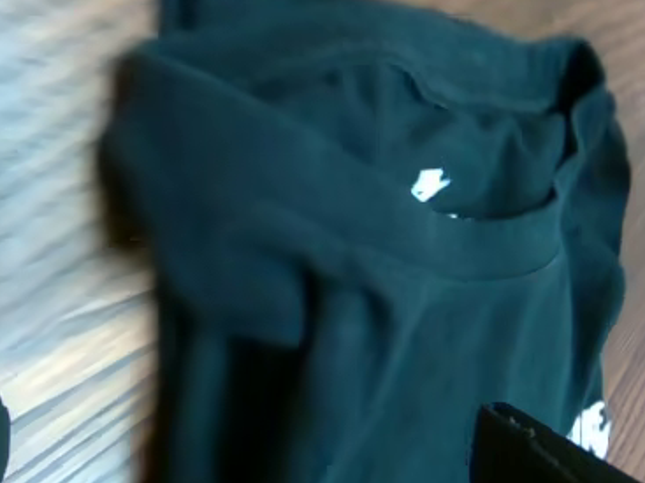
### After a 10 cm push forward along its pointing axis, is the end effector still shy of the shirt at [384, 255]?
No

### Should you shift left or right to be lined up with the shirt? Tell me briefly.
Going by the photo, right.

